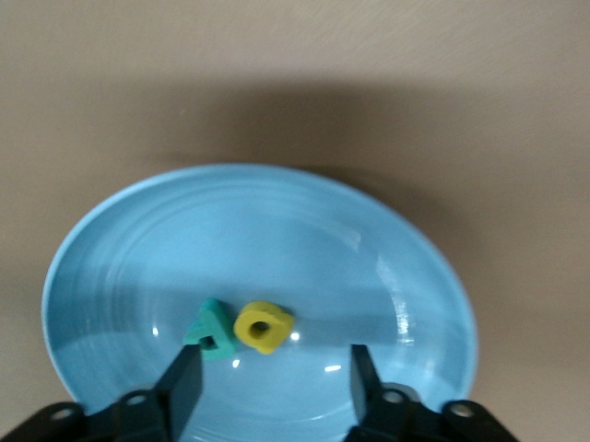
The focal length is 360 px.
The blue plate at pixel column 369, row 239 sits 0.07 metres from the gripper's fingertips.
